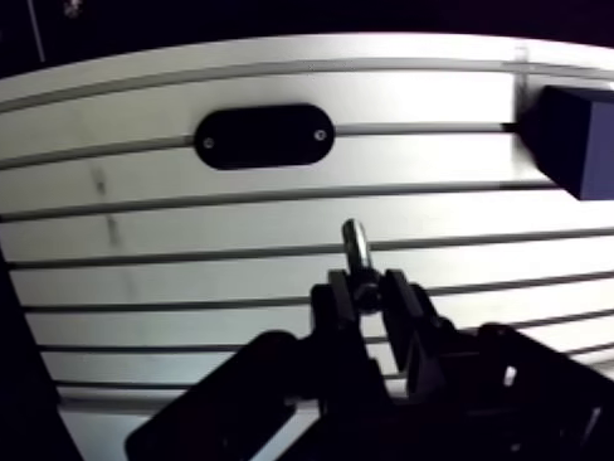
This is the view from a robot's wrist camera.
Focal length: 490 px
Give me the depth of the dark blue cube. 28 centimetres from the camera.
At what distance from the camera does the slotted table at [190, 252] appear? Estimated at 41 centimetres.
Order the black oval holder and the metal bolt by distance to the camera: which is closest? The nearer one is the metal bolt.
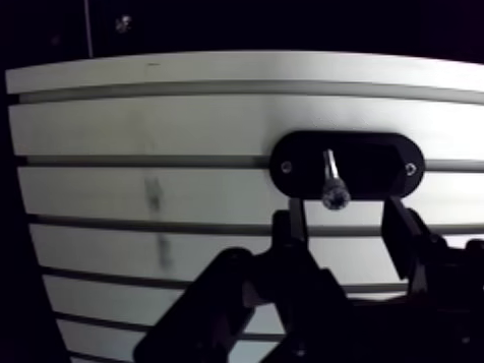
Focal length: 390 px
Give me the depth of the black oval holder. 25 centimetres from the camera.
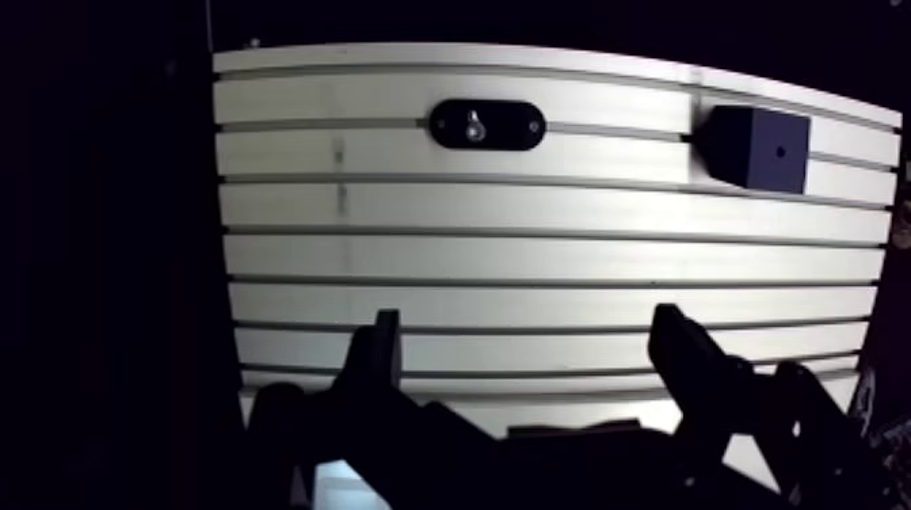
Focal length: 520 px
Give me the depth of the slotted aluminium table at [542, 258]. 50 centimetres from the camera.
